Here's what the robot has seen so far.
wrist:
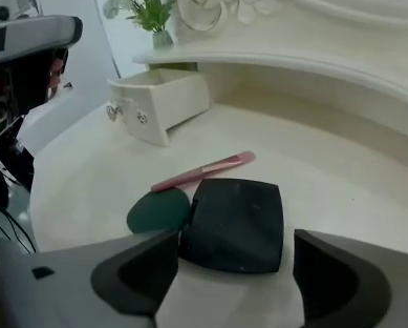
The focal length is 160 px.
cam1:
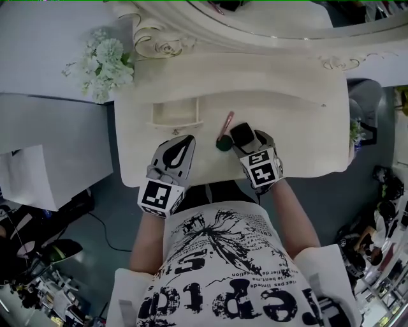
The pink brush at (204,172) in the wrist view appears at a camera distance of 6 inches.
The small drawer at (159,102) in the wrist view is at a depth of 7 inches.
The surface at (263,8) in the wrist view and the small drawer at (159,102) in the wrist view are 9 inches apart.
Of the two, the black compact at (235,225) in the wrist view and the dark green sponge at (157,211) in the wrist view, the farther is the dark green sponge.
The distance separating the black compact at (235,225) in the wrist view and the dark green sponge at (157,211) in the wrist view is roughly 3 inches.
